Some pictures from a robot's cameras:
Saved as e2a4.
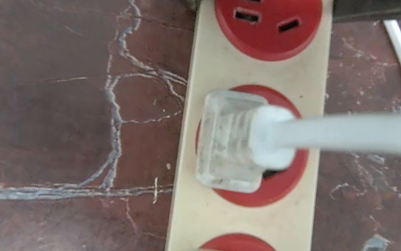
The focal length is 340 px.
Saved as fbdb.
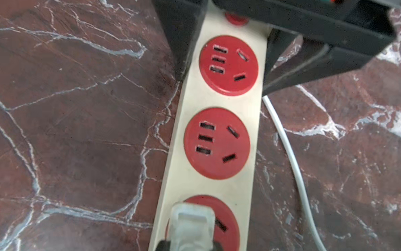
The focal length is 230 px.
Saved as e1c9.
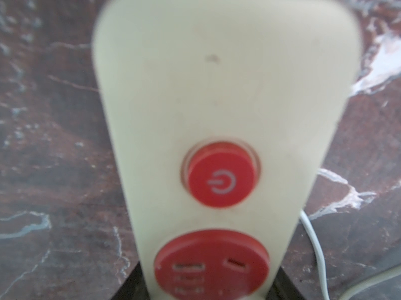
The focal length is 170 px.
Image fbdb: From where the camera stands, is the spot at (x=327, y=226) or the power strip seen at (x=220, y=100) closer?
Closer: the power strip seen at (x=220, y=100)
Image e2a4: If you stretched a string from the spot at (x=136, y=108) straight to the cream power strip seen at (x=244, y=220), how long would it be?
About 0.060 m apart.
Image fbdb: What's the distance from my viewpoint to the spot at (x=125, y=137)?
Maybe 0.144 m.
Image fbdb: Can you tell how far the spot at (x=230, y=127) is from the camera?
0.126 m.
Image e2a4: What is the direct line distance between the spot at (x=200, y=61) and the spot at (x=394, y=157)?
I'd say 0.100 m.
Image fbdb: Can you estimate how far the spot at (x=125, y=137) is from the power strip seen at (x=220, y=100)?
Close to 0.064 m.
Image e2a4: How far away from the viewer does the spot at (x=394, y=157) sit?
Approximately 0.150 m.
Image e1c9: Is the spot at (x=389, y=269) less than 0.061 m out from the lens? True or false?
false
